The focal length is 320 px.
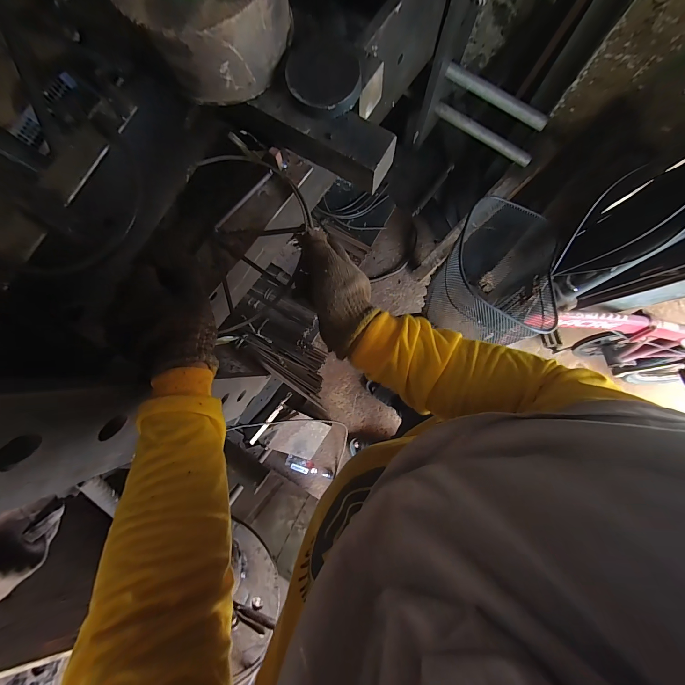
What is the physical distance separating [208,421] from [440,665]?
26.2 cm

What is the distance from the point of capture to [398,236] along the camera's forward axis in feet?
4.28

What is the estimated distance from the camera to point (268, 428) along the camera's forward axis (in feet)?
3.48

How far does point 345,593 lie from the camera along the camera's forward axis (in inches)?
7.69

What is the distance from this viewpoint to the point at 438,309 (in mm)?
801

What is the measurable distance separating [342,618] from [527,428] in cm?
17.9

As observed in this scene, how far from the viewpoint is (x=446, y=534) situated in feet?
0.65

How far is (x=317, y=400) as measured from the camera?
91.2cm

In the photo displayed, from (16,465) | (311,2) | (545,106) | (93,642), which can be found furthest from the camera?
(545,106)

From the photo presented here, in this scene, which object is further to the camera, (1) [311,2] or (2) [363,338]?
(1) [311,2]

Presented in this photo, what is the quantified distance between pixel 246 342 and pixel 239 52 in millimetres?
709

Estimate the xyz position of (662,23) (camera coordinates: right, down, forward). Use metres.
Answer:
(0.545, -0.544, 0.539)

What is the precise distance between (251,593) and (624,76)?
1150 millimetres

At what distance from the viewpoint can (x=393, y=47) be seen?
46.2 cm

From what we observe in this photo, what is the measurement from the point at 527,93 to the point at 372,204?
0.46m

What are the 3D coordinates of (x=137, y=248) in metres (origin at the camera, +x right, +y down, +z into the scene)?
(-0.357, -0.163, 0.551)

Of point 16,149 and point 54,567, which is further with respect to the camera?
point 16,149

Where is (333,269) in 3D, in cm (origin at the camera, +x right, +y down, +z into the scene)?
(-0.9, -7.4, 31.9)

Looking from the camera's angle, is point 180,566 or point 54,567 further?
point 54,567

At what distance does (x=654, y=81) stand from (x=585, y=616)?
0.93 m

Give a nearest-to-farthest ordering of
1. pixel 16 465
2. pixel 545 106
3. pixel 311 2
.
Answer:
pixel 16 465 < pixel 311 2 < pixel 545 106

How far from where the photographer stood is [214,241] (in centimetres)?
38.1

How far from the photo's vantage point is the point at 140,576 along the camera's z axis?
23.3 centimetres
